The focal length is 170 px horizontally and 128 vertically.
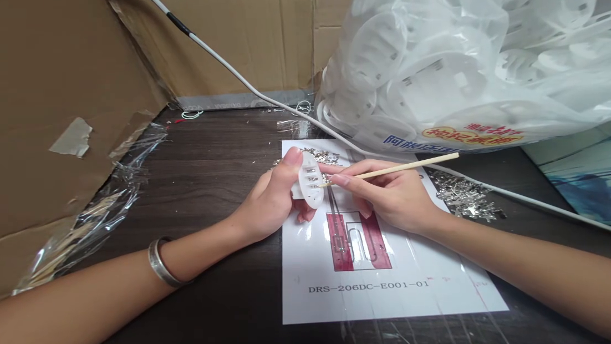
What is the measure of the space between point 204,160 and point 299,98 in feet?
0.76

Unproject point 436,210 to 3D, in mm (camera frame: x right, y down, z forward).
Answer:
(124, 49, 165)

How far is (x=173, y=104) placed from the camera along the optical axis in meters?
0.33

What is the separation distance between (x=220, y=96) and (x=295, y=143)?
0.612ft

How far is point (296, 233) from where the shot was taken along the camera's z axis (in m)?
0.20

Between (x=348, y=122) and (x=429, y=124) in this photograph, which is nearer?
(x=429, y=124)

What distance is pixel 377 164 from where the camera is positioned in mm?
171

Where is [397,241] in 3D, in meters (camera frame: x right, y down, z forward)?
(0.104, 0.105, 0.194)

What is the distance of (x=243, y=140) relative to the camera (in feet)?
0.97

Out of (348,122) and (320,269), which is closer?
(320,269)

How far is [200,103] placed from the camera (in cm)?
33.3

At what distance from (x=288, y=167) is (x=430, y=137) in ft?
0.58

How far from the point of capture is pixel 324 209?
8.49 inches

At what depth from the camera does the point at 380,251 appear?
7.31 inches

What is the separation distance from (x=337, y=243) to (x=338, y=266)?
2.8 cm

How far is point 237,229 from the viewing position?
0.14 meters

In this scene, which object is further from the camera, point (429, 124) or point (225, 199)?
point (225, 199)

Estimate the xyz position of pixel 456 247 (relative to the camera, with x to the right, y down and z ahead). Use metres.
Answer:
(0.143, 0.096, 0.163)

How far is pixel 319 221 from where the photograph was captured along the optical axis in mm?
204

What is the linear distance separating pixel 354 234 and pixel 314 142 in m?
0.19

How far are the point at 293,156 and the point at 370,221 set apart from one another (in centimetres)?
15.2
